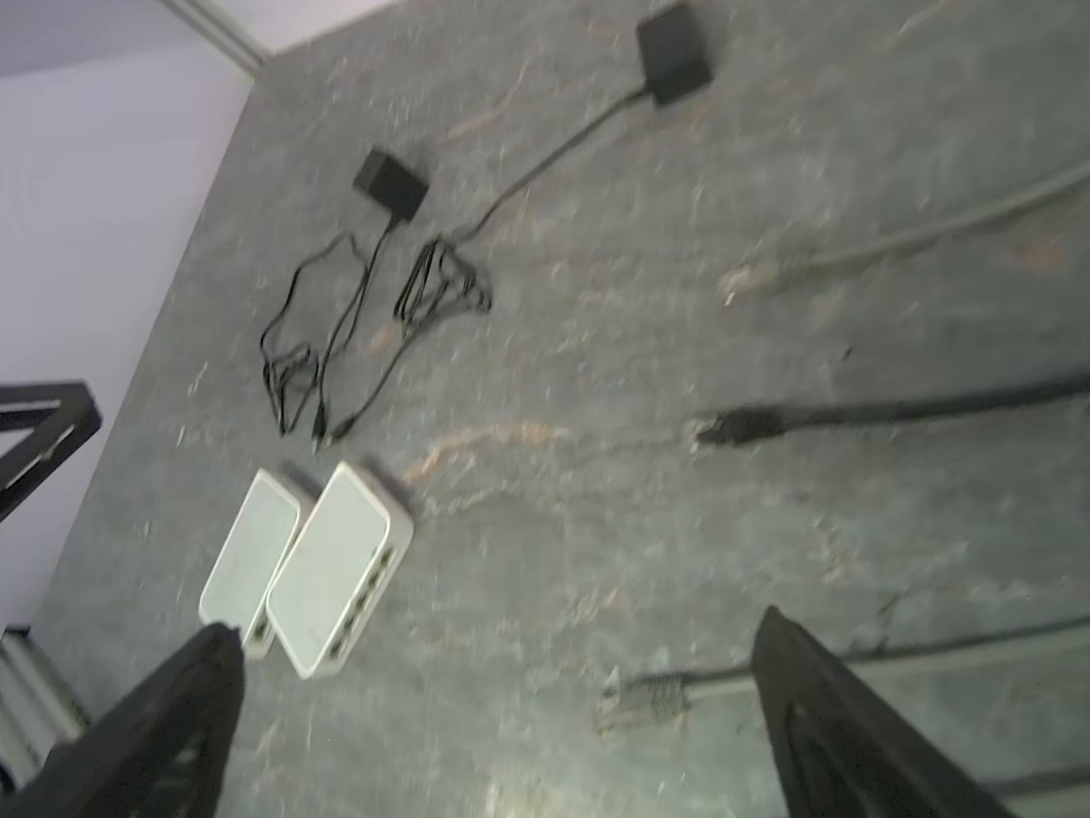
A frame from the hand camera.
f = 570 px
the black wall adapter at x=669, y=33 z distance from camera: 14 inches
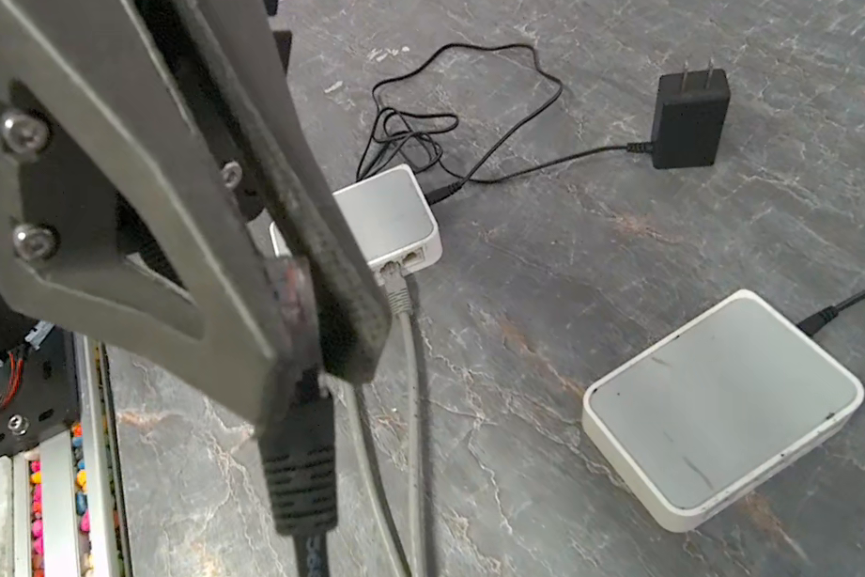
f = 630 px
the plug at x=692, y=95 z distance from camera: 14 inches
